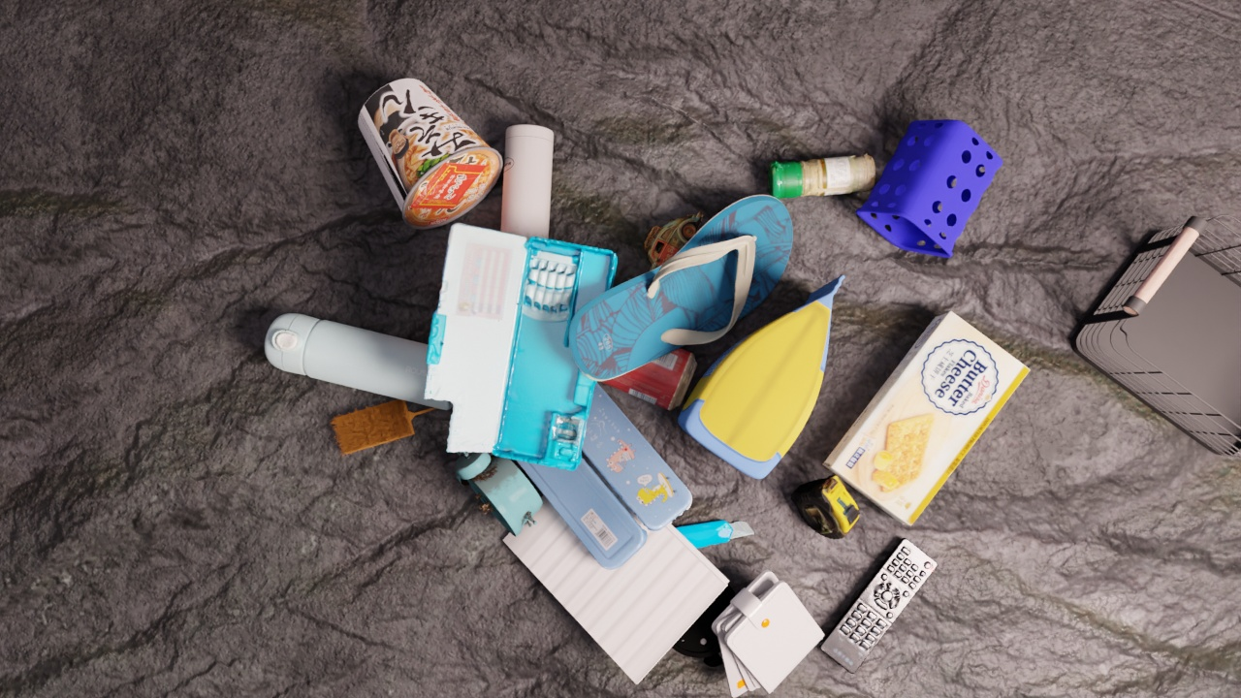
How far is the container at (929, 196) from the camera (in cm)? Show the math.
Opposite edges: (970, 127), (896, 247)
Physical size parallel to the image plane ≈ 14.6 cm
Size in pixels = √((970 - 896)² + (247 - 127)²) = 141 px
Focal length ≈ 890 px
Depth = focal length · physical size / size in pixels = 890 · 14.6 / 141 = 92.2 cm
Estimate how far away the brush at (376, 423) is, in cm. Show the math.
Opposite edges: (335, 438), (434, 410)
Physical size parallel to the image plane ≈ 11.4 cm
Size in pixels = √((434 - 335)² + (438 - 410)²) = 103 px
Depth = focal length · physical size / size in pixels = 890 · 11.4 / 103 = 98.5 cm
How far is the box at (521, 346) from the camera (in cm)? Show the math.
Opposite edges: (537, 237), (498, 457)
Physical size parallel to the image plane ≈ 22.5 cm
Size in pixels = √((537 - 498)² + (457 - 237)²) = 223 px
Depth = focal length · physical size / size in pixels = 890 · 22.5 / 223 = 89.8 cm
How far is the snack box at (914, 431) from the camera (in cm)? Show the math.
Opposite edges: (987, 336), (865, 496)
Physical size parallel to the image plane ≈ 21.2 cm
Size in pixels = √((987 - 865)² + (496 - 336)²) = 201 px
Depth = focal length · physical size / size in pixels = 890 · 21.2 / 201 = 93.9 cm
